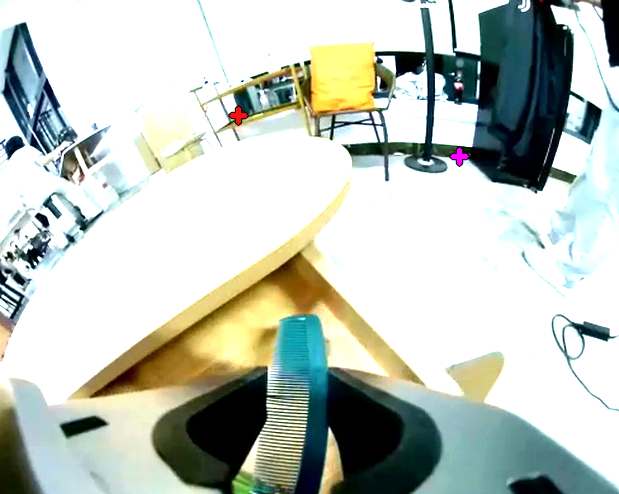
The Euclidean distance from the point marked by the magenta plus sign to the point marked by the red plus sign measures one hundred eighty-nine centimetres.
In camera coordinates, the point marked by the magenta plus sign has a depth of one hundred twenty-seven centimetres.
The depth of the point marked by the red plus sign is one hundred fifty-three centimetres.
